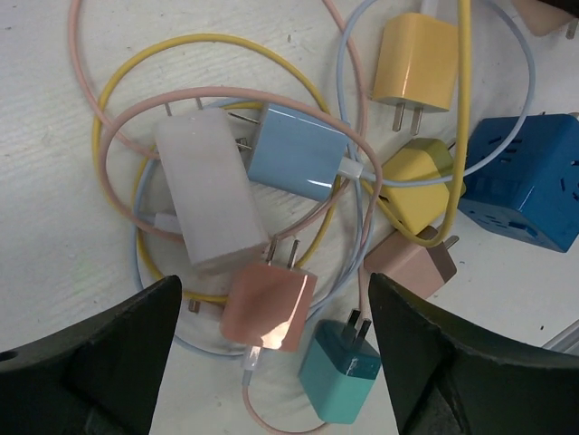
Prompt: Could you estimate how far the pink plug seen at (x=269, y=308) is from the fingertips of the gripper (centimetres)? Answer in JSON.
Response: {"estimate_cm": 3.6}

